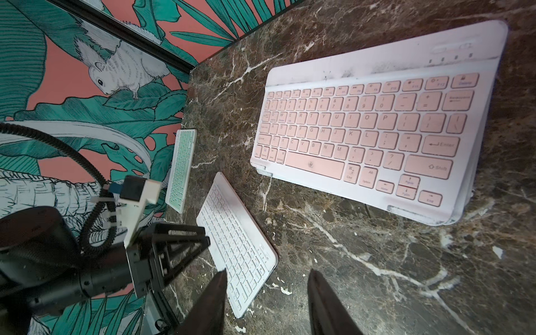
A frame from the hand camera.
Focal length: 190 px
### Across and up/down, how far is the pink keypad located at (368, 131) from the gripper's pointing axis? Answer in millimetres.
100 mm right and 39 mm up.

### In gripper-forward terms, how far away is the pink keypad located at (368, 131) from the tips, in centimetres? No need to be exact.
Roughly 12 cm.

